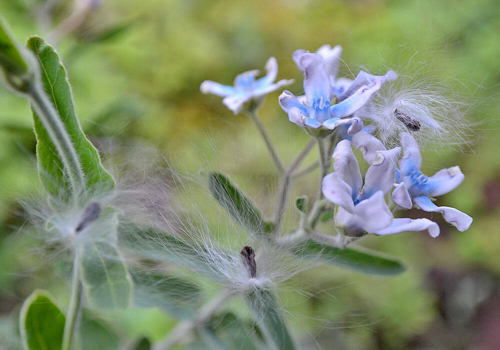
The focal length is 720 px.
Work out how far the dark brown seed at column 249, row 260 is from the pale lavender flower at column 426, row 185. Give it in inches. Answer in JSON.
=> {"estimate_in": 1.5}
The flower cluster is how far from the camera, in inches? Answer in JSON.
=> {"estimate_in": 5.2}
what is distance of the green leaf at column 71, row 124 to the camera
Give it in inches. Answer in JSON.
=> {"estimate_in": 5.5}
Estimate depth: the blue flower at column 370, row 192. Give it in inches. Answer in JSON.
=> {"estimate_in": 5.2}
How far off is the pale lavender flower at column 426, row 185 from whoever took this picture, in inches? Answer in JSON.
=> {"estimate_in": 5.5}
